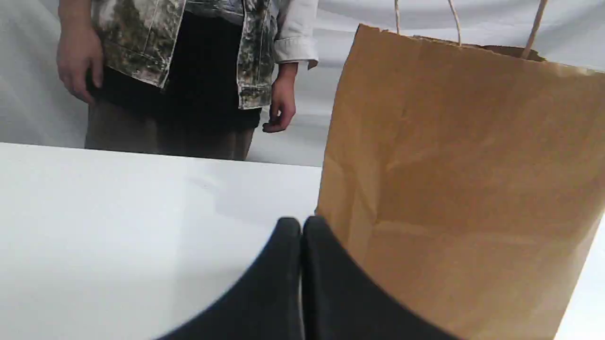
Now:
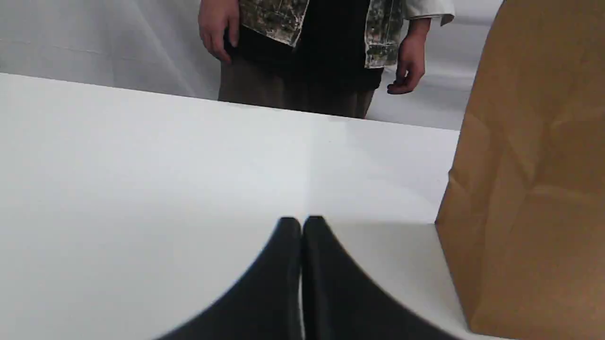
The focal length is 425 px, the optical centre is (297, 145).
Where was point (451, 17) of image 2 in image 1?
[315, 62]
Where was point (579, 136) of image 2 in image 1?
[408, 177]
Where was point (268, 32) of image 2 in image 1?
[133, 73]
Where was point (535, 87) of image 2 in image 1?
[372, 134]
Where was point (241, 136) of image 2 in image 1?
[103, 186]
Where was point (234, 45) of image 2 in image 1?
[98, 86]
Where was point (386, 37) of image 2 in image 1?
[258, 79]
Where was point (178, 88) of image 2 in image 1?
[33, 132]
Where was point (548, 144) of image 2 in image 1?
[385, 185]
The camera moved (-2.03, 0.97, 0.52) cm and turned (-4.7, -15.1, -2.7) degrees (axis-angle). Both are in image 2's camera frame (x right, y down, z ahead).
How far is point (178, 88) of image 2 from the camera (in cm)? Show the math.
Match in image 1: (33, 132)
Lens distortion: small
Corrected for the turn = (33, 132) rotated by (4.7, 15.1, 2.7) degrees = (170, 92)
Disparity in x = 170 - 178 = -8 px, too small to triangulate
Estimated depth ≈ 127.0 cm
